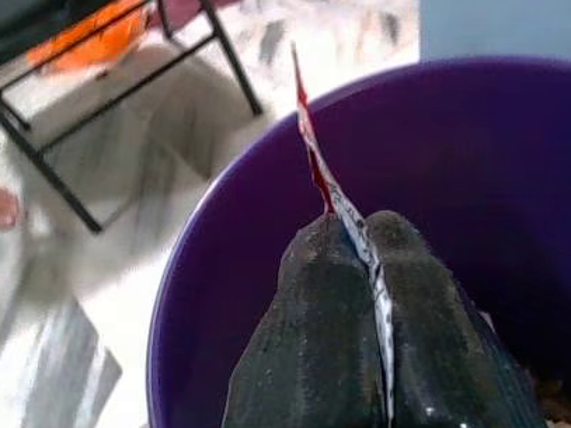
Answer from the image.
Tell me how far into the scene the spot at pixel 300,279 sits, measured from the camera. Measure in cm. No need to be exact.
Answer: Approximately 7cm
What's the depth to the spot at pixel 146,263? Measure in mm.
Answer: Approximately 1054mm
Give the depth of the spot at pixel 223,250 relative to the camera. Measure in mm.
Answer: Approximately 282mm
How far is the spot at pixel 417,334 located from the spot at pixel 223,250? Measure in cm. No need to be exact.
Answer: Approximately 22cm
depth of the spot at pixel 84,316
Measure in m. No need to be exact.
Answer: Approximately 1.02m
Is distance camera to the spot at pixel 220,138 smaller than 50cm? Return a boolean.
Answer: False
